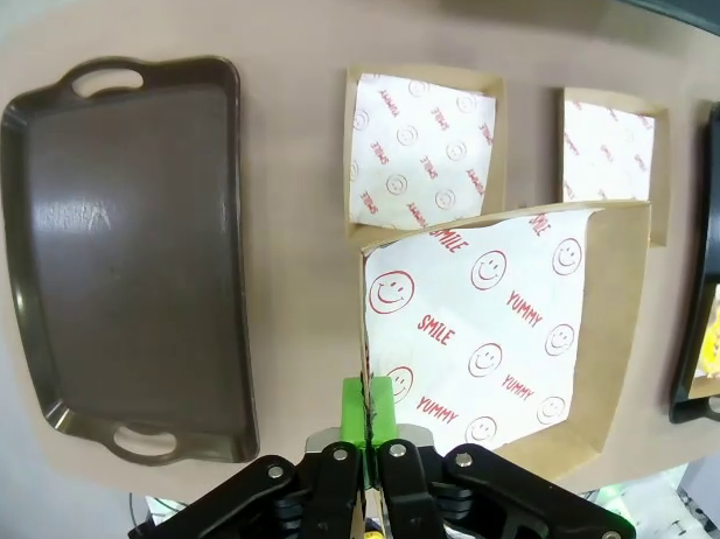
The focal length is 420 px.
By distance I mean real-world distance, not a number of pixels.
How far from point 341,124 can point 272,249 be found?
12.6 cm

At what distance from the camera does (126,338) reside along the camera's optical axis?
1.275 feet

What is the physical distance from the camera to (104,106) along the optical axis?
33.8cm

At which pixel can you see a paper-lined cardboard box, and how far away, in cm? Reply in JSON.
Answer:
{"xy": [502, 336], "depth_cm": 17.9}

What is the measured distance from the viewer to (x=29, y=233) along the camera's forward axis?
0.36 metres

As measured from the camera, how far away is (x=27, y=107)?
1.063ft

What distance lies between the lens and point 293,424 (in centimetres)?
41.3

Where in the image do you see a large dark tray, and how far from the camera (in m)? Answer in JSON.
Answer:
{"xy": [118, 244], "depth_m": 0.367}

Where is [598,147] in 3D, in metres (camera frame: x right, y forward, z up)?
(0.229, 0.351, 0.118)

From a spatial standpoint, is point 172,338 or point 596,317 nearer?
point 596,317

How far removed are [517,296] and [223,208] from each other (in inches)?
10.78

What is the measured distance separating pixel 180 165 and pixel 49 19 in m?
0.26

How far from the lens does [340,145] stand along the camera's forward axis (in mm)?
353

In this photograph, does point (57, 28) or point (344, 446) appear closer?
point (344, 446)

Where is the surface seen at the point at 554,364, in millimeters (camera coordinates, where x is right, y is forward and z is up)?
(100, 197, -49)

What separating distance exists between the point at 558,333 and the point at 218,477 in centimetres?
41.1

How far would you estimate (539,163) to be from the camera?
35.7cm

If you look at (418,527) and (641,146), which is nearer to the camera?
(418,527)

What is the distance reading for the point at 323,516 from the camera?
0.08 m
